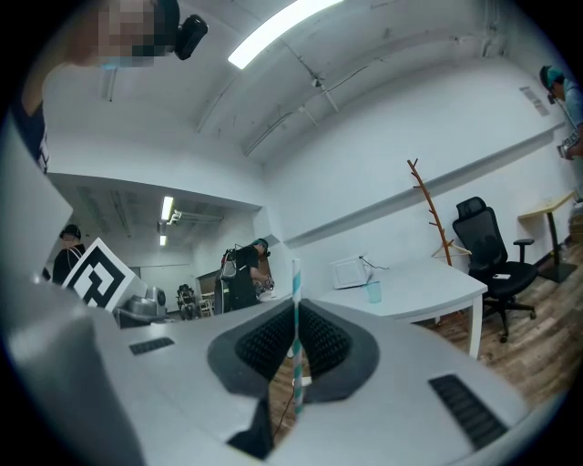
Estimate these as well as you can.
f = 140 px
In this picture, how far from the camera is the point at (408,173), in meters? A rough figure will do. Around 1.13 m.
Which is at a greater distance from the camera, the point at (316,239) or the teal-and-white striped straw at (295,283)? The point at (316,239).
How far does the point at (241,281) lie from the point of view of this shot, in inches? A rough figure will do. Around 53 in.
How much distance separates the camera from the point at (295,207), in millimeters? Around 2020 mm.
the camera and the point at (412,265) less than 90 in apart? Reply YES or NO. YES.
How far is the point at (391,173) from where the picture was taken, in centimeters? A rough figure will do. Around 125 cm.
